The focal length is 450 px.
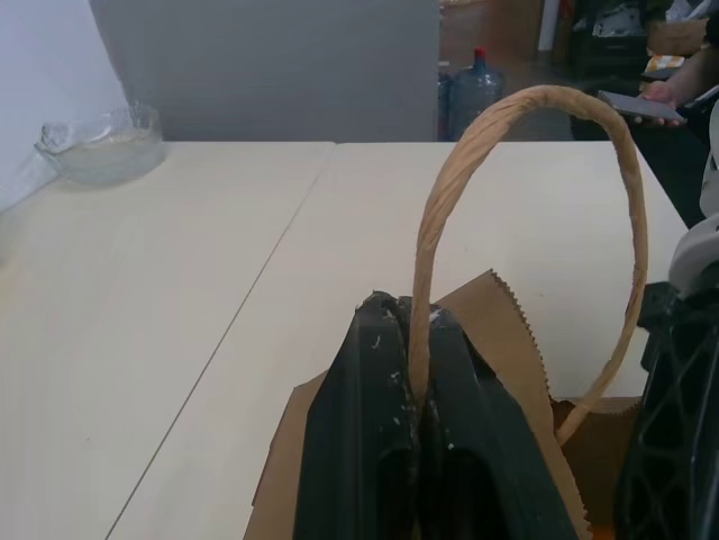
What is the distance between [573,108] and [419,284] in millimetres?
42

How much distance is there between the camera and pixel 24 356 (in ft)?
1.163

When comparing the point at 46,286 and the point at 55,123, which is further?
the point at 55,123

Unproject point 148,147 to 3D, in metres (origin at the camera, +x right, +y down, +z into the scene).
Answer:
(-0.290, -0.171, 0.605)

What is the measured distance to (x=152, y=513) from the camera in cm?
24.6

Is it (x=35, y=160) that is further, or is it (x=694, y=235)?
(x=35, y=160)

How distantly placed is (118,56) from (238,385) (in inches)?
25.13

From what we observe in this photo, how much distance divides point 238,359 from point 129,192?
35.9 centimetres

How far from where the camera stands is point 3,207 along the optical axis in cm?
55.8

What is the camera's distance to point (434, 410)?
60mm

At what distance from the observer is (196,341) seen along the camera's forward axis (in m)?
0.349

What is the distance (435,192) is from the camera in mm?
67

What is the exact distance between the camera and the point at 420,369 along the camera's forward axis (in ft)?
0.216

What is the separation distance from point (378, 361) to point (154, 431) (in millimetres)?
277

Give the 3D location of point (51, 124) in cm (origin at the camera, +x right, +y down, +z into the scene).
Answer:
(-43.2, -20.7, 61.0)

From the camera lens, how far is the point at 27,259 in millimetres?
469

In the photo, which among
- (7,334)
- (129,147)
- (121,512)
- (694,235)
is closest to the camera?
(694,235)

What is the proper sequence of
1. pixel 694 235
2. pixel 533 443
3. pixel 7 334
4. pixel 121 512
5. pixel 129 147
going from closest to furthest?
1. pixel 533 443
2. pixel 694 235
3. pixel 121 512
4. pixel 7 334
5. pixel 129 147

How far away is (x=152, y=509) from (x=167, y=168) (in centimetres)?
48.7

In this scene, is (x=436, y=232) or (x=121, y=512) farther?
(x=121, y=512)

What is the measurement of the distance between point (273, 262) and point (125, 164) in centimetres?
31.0

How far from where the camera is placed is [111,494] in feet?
0.842

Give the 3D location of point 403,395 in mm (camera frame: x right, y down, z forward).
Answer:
(6, 17, 61)
